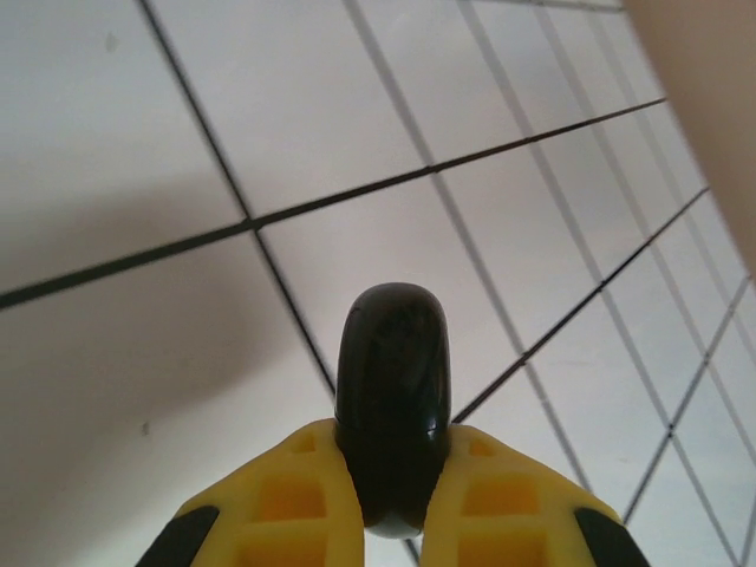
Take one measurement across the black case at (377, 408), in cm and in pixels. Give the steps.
Actual size ≈ 2.0 cm
Endpoints: (336, 407), (450, 411)
Size in the image = √((450 − 336)² + (411 − 407)²) = 114 px
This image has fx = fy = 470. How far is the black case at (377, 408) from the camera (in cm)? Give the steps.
Depth = focal length × actual size ÷ size in the image = 470 × 2.0 ÷ 114 = 8.2 cm
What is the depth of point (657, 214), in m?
0.373
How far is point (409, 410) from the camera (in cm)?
7.9
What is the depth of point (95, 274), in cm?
12.5
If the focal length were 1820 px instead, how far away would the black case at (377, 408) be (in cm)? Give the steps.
Depth = focal length × actual size ÷ size in the image = 1820 × 2.0 ÷ 114 = 31.9 cm
